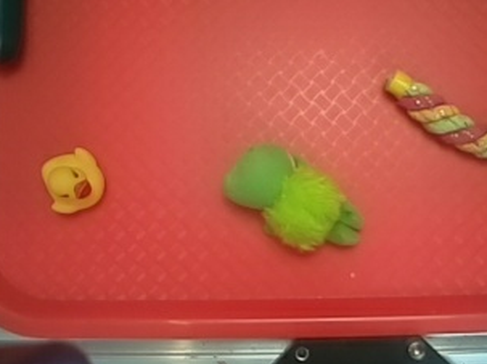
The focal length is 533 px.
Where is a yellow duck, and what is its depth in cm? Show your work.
Pixel: (78, 183)
Edges: (64, 155), (83, 208)
Apparent size = √((83 - 64)² + (208 - 155)²) = 56 px
Real size ≈ 3.1 cm
Distance from the camera = focal length · real size / apparent size = 533 · 3.1 / 56 = 29.5 cm
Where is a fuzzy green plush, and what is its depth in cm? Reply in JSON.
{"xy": [290, 196], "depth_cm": 26.5}
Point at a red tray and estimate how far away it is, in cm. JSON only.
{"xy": [306, 276], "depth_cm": 28.2}
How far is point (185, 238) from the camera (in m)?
0.283
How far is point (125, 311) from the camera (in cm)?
27.3
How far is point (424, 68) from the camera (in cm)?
29.4
